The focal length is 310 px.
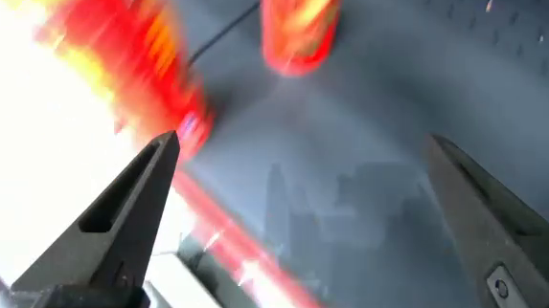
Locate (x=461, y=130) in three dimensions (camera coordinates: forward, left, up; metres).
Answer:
(0.281, -0.166, 0.021)

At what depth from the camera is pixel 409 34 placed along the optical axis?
32.0cm

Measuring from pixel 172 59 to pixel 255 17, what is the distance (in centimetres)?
17.7

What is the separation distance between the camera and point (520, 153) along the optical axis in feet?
0.901

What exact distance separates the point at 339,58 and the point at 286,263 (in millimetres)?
196

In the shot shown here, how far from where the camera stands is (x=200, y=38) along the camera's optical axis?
318mm

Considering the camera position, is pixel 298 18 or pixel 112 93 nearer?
pixel 112 93

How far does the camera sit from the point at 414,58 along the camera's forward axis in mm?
309

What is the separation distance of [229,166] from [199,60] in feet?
0.376

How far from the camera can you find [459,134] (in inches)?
11.01

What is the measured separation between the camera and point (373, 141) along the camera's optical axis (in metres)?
0.277

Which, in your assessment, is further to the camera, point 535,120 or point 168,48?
point 535,120

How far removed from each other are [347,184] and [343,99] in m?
0.082

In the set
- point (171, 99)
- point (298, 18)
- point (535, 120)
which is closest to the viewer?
point (171, 99)

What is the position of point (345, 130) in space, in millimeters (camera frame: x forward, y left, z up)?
(281, -63, 21)

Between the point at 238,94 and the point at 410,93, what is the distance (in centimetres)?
16.1

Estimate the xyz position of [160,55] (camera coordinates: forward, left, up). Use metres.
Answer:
(0.161, 0.058, 0.051)

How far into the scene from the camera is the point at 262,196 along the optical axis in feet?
0.845

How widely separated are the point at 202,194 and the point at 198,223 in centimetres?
2.3

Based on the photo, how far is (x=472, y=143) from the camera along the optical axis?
0.277 metres

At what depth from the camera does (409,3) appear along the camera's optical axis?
33.4cm

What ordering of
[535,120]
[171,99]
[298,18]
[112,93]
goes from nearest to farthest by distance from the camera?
[112,93]
[171,99]
[298,18]
[535,120]
